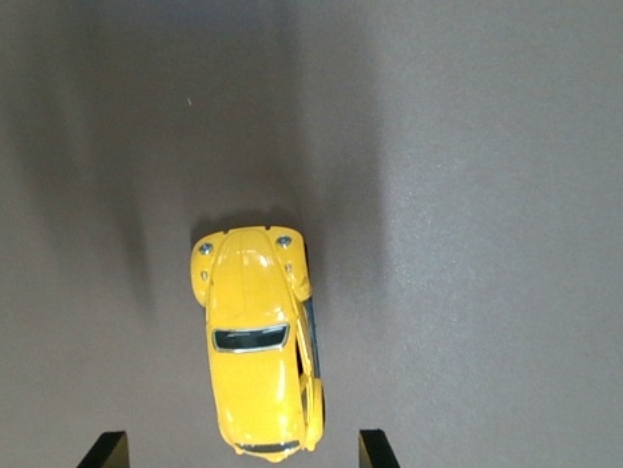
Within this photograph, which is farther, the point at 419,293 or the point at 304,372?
the point at 419,293

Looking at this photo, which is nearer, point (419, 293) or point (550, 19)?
point (550, 19)

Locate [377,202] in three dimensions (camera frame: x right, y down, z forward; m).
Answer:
(0.027, -0.013, 0.213)

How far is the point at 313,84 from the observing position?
0.665 feet

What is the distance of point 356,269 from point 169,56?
4.48 inches

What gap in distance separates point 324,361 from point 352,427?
1.41 inches

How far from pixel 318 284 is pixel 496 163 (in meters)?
0.09

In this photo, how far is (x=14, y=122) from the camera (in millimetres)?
210

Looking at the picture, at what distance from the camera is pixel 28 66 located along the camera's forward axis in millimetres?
205

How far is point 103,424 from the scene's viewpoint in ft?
0.79

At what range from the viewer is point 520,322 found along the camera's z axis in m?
0.22

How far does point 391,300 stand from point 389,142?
0.07m

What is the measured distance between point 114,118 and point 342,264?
0.11 meters

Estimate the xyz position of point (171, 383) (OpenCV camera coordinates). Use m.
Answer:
(-0.065, 0.070, 0.235)

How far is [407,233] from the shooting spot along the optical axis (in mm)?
215

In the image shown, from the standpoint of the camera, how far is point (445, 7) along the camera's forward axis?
0.639 feet

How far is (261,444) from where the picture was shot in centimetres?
19.7

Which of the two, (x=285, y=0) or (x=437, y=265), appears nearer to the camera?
(x=285, y=0)

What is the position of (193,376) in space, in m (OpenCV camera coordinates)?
(-0.055, 0.066, 0.234)

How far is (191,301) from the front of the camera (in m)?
0.23

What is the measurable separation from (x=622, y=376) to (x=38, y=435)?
0.894 feet
